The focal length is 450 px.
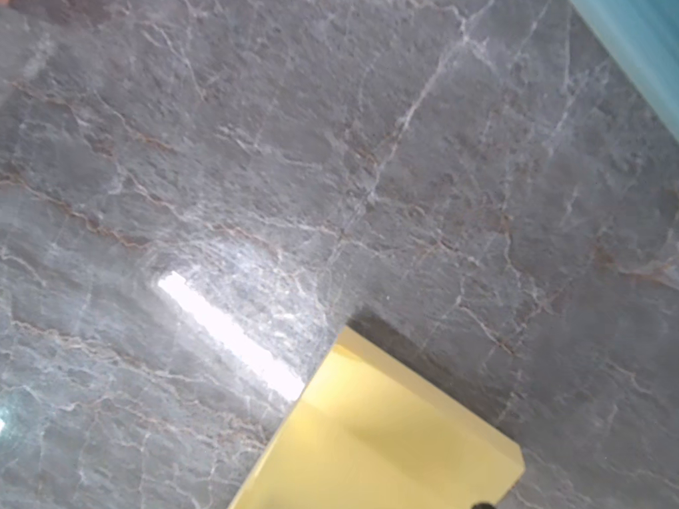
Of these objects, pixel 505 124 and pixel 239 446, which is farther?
pixel 239 446

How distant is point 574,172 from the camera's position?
0.10 m

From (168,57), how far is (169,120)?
0.01m

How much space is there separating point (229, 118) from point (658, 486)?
0.14 m

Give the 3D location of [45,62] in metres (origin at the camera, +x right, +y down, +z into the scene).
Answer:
(-0.073, -0.044, 0.120)

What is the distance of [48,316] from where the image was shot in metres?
0.13

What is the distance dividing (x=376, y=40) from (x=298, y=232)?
0.04m

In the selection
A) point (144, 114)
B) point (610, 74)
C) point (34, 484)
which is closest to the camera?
point (610, 74)

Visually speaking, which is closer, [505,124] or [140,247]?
[505,124]

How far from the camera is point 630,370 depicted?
10.3 centimetres

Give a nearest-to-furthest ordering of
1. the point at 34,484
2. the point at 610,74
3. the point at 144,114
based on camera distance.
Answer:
1. the point at 610,74
2. the point at 144,114
3. the point at 34,484

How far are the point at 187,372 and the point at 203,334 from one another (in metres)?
0.01

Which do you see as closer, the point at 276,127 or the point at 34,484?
the point at 276,127

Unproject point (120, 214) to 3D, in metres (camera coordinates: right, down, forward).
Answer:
(-0.056, -0.009, 0.122)

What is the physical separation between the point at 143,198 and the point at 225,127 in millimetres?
28

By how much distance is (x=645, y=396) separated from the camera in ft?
0.34

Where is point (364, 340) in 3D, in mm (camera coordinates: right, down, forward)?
(7, 20, 112)

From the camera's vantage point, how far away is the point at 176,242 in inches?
4.73

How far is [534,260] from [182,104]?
3.64 inches

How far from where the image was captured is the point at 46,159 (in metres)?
0.12

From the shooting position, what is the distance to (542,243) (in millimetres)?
103

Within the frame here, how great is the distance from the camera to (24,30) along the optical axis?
120 mm

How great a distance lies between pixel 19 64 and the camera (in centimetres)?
12.1
